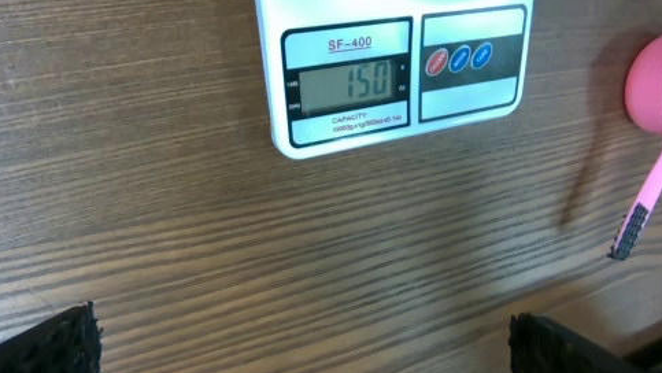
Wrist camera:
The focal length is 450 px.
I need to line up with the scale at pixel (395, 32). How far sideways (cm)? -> I'd say 3.8 cm to the right.
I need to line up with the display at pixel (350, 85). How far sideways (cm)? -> I'd say 1.6 cm to the right.
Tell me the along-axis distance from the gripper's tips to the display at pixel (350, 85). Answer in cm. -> Roughly 14.1 cm.
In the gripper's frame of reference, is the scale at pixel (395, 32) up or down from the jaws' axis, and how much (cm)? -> Shift 4.0 cm up.
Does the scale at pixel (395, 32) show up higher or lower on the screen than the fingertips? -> In the photo, the scale at pixel (395, 32) appears higher than the fingertips.
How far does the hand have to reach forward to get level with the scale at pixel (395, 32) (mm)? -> It's 152 mm.
